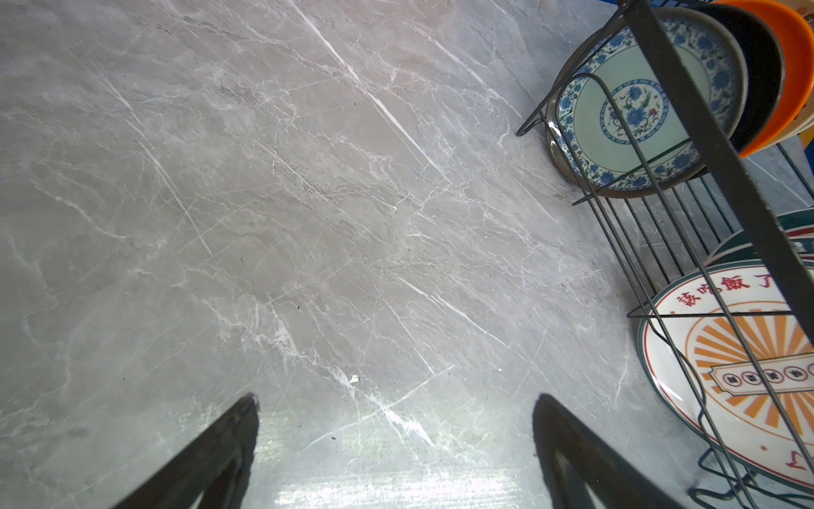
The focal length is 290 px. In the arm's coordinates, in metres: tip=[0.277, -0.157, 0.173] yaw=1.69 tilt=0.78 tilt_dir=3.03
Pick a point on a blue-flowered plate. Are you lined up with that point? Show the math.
Blue-flowered plate: at (705, 45)
Going straight down, the gripper lands at: (352, 370)
Offset right in the picture ≈ 0.245 m
Offset up in the picture ≈ 0.220 m
Picture right, in the arm's axes = (cos(yaw), sin(yaw)) = (cos(1.69), sin(1.69)) = (-0.119, 0.993)
Picture up, in the arm's axes = (-sin(yaw), cos(yaw)) = (-0.993, -0.119)
Move = offset right × picture right + offset up × picture up = 0.245 × (-0.119, 0.993) + 0.220 × (-0.993, -0.119) = (-0.248, 0.217) m
Goal = tip + move = (0.277, -0.157) + (-0.248, 0.217) = (0.029, 0.060) m
Length of the move = √((-0.248)² + 0.217²) = 0.330 m
Lined up (within 0.02 m)? 0.330 ≥ 0.02, so no
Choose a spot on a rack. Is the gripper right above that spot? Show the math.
Rack: at (659, 230)
Going straight down, the gripper lands at: (352, 370)
Offset right in the picture ≈ 0.367 m
Offset up in the picture ≈ 0.140 m
Picture right, in the arm's axes = (cos(yaw), sin(yaw)) = (cos(1.69), sin(1.69)) = (-0.119, 0.993)
Picture up, in the arm's axes = (-sin(yaw), cos(yaw)) = (-0.993, -0.119)
Move = offset right × picture right + offset up × picture up = 0.367 × (-0.119, 0.993) + 0.140 × (-0.993, -0.119) = (-0.183, 0.348) m
Goal = tip + move = (0.277, -0.157) + (-0.183, 0.348) = (0.094, 0.191) m
Length of the move = √((-0.183)² + 0.348²) = 0.393 m
Lined up (within 0.02 m)? 0.393 ≥ 0.02, so no
